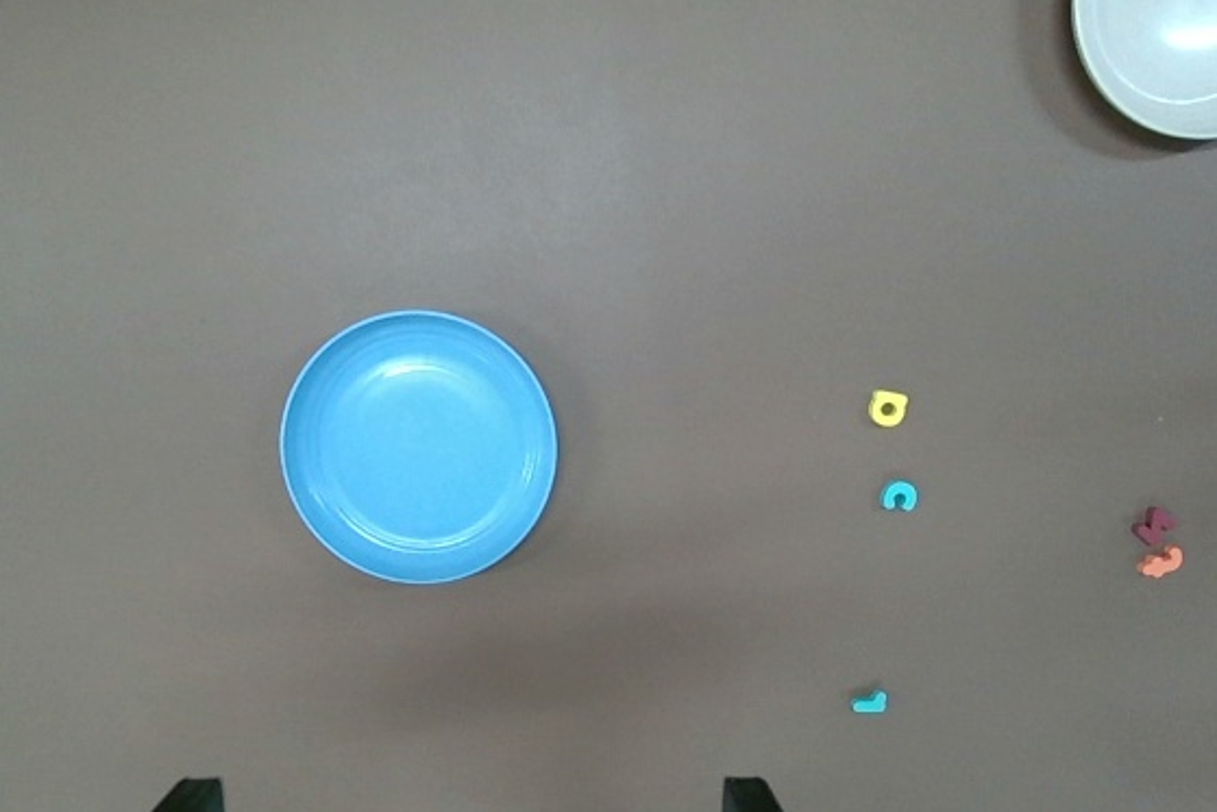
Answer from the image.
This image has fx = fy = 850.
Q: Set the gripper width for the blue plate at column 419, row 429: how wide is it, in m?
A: 0.197 m
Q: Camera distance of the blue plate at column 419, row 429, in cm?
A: 62.0 cm
